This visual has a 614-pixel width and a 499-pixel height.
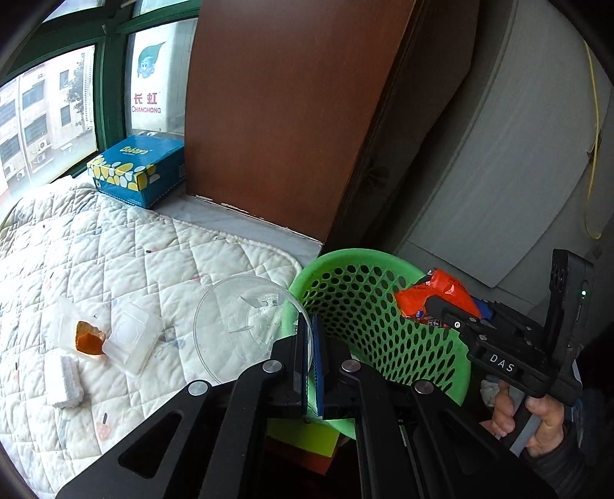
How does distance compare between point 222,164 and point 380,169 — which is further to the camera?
point 380,169

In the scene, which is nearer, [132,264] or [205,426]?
[205,426]

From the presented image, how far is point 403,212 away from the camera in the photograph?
654 millimetres

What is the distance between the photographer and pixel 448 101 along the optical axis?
406mm

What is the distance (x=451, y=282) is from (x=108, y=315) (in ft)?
1.35

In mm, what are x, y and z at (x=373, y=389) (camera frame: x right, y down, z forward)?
(21, 41, 66)

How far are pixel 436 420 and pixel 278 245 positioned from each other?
36.2 centimetres

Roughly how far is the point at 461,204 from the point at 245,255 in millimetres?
514

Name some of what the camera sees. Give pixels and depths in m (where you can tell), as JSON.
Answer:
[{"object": "grey cabinet", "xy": [499, 161]}, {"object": "white block", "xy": [65, 379]}, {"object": "brown wooden panel", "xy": [291, 114], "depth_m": 0.279}, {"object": "green basket", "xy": [345, 257], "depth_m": 0.331}, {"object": "blue tissue box", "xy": [140, 169], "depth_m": 0.322}, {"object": "white quilt", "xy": [153, 253], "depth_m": 0.315}]

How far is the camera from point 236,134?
319 mm

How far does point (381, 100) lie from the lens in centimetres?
23.5

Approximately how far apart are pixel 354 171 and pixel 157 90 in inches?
34.59

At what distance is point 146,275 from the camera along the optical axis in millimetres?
290

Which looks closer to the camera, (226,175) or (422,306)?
(422,306)

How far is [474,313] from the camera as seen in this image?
17.9cm

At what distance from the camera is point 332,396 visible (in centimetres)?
6.8

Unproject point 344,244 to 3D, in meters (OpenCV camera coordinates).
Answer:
(0.135, -0.058, 0.822)

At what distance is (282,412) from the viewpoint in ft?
0.21
